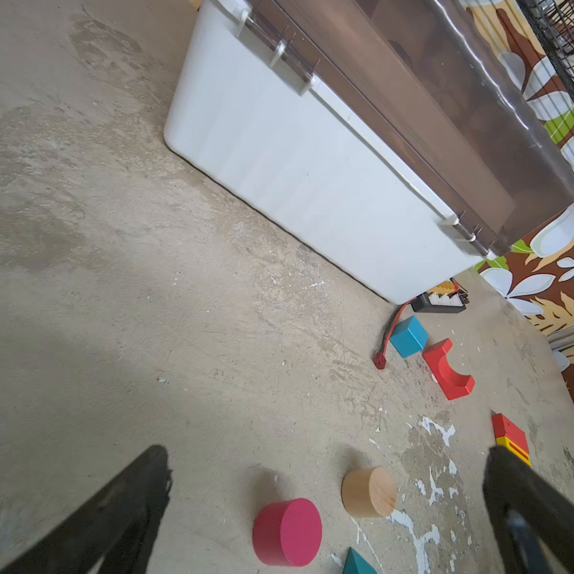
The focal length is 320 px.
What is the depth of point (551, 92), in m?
0.500
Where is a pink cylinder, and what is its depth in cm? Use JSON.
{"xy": [287, 531], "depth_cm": 17.7}
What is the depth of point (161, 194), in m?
0.259
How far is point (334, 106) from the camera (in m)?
0.233
